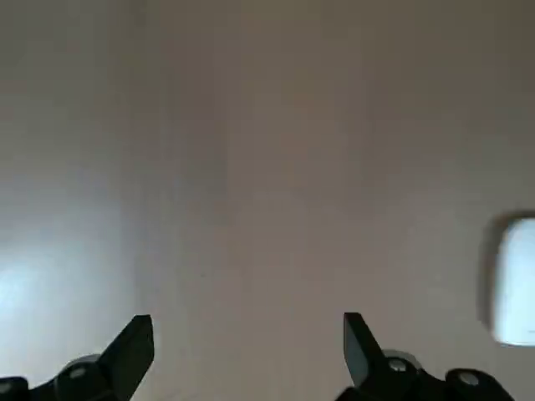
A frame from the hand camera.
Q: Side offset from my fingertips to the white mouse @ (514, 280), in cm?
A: Right: 20.2cm.
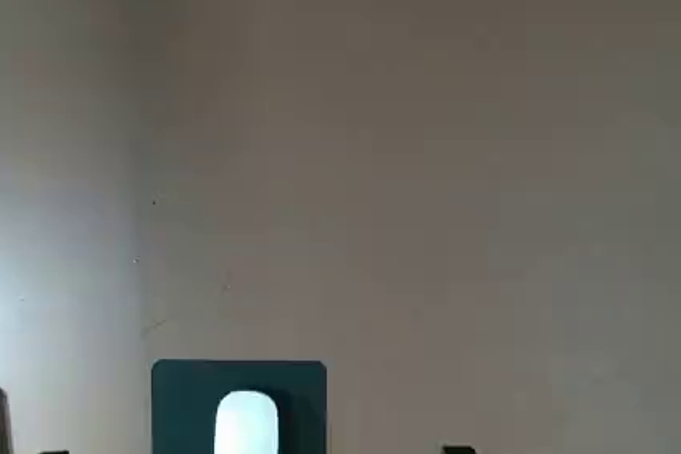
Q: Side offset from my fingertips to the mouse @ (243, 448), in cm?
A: Left: 4.1cm.
